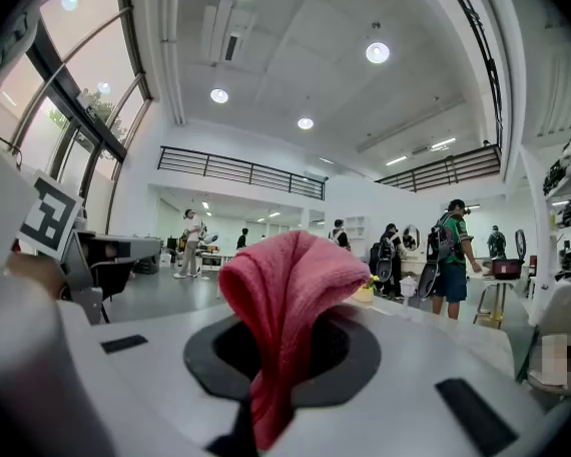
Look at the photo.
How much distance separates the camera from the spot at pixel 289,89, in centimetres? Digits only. 377
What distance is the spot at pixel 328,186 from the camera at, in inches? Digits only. 224
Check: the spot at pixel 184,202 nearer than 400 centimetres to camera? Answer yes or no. No.
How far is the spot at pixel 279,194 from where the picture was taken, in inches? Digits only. 218
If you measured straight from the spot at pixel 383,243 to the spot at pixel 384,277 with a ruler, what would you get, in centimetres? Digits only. 83
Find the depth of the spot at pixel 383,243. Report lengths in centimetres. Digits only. 302
